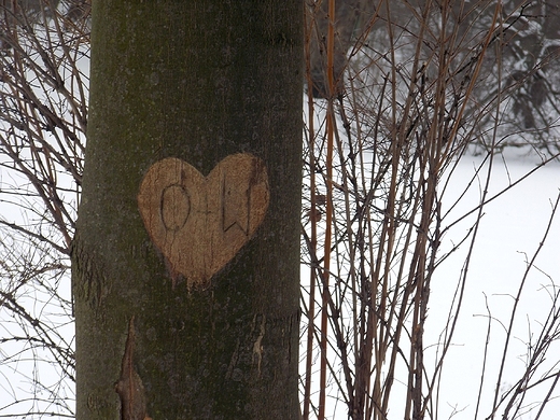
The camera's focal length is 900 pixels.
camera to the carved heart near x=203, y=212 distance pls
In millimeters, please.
1279 mm or so.
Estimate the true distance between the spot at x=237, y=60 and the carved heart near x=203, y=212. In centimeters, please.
About 22.0 cm.
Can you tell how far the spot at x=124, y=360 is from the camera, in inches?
About 50.6 in.
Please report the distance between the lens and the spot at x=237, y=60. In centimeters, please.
Around 125.2 cm.
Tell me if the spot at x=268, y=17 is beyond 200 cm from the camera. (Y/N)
N
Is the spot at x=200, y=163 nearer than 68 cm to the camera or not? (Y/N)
N
